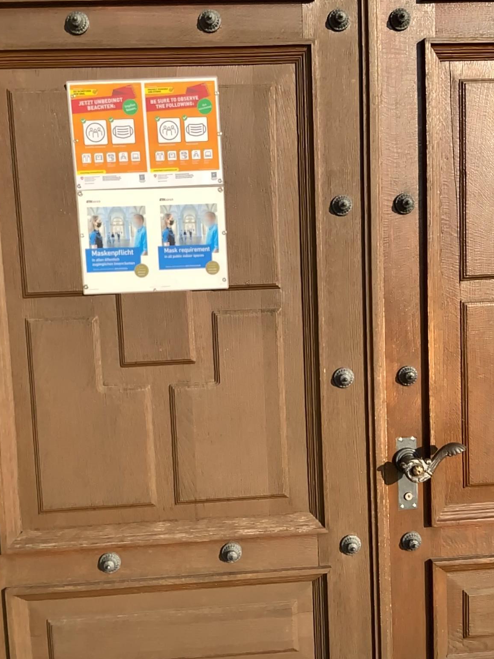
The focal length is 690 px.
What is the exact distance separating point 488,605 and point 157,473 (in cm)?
114

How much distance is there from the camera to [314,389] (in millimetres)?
2088

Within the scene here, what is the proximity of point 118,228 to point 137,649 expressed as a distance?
1298 millimetres

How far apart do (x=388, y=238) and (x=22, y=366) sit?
115 centimetres

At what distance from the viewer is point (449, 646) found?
2204 millimetres

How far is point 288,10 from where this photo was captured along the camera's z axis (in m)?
1.95

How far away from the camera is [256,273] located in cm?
204

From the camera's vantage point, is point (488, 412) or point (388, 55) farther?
point (488, 412)

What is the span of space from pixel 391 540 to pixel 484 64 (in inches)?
57.7

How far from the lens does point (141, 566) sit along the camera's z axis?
6.94ft

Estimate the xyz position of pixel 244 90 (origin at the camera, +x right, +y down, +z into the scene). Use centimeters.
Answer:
(-1, -69, 198)

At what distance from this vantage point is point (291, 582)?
2.15 metres

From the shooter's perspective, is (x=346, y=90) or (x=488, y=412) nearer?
(x=346, y=90)

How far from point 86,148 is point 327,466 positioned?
1.18 metres

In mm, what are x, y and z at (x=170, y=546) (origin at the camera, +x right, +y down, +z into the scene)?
(-235, 665, 2112)

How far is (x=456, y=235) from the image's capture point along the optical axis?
2.07m

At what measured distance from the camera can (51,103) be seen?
1.94 m

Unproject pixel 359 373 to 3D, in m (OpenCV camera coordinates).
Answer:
(0.34, 0.13, 2.07)

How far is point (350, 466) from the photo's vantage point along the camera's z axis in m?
2.11

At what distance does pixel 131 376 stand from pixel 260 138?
80 centimetres
